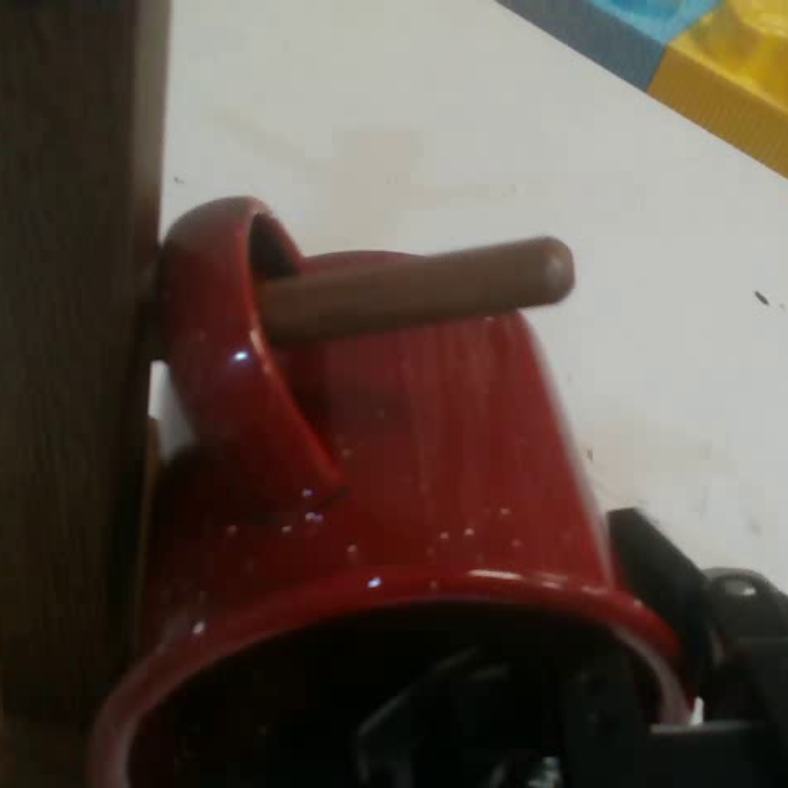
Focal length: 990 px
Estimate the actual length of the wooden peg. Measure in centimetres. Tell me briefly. Judging from the image, the wooden peg is about 4.4 cm long.
